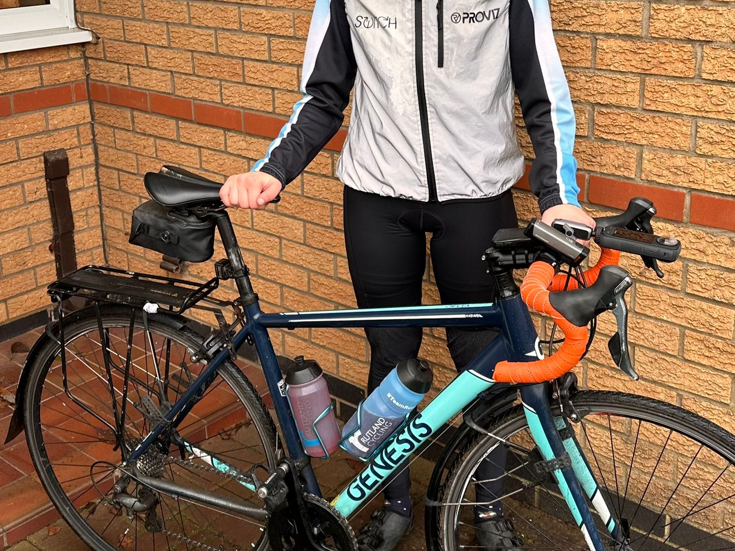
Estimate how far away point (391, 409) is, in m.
2.49
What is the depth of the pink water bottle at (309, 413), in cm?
260.0
